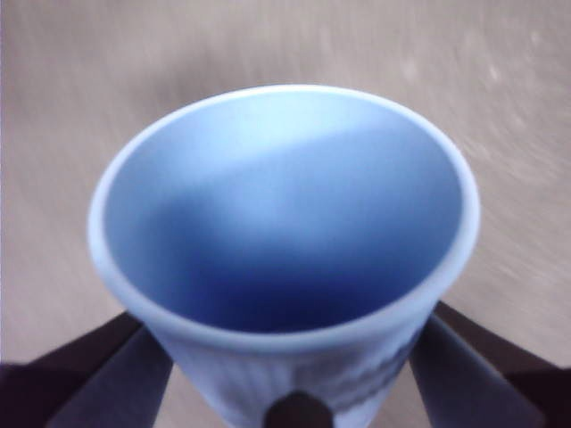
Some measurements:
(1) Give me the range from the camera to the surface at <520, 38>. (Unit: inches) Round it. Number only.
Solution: 15
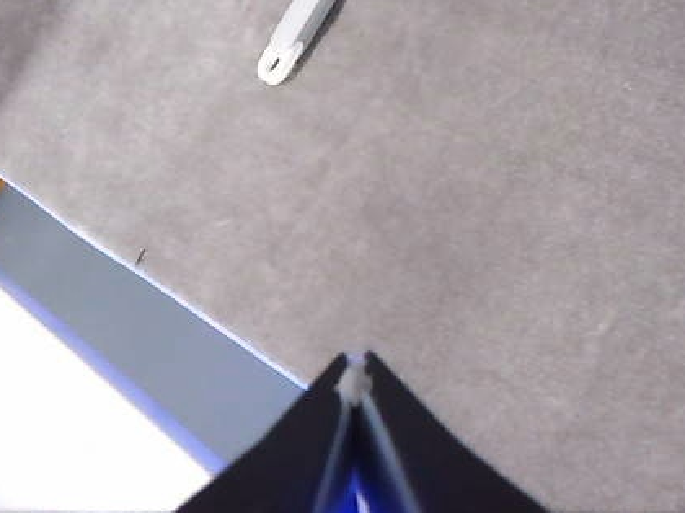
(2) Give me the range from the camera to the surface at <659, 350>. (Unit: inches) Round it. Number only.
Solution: 10
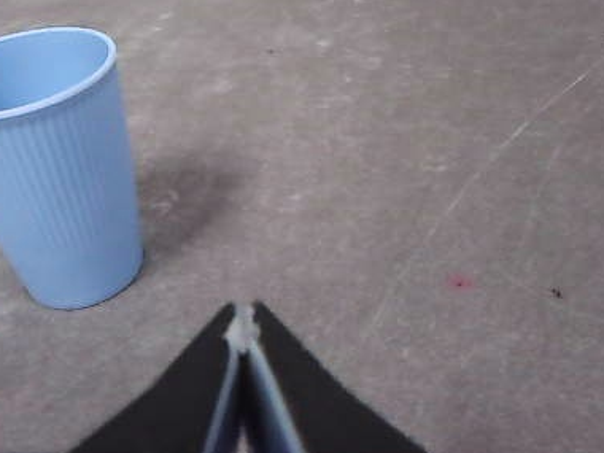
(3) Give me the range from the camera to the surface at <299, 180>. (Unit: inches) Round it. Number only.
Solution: 15
